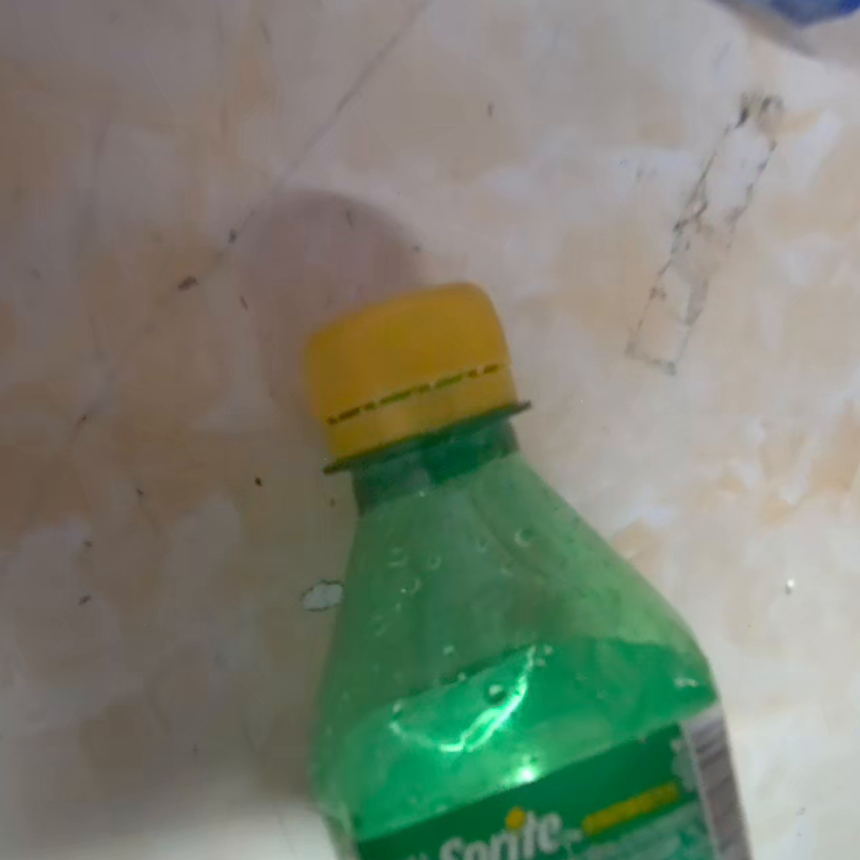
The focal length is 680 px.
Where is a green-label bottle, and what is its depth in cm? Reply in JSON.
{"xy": [522, 771], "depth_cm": 8.5}
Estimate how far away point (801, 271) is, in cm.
14.6
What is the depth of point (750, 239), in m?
0.14
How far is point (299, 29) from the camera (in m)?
0.10
